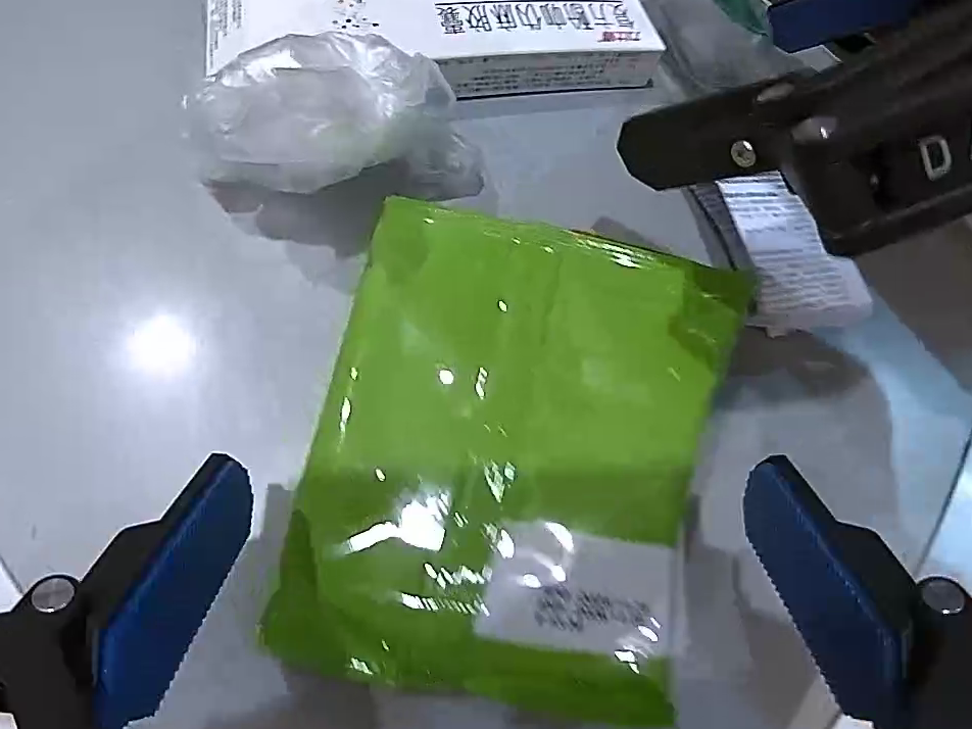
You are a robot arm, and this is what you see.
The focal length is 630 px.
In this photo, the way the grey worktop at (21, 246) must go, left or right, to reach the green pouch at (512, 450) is right.
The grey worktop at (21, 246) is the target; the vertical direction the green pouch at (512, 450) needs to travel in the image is up.
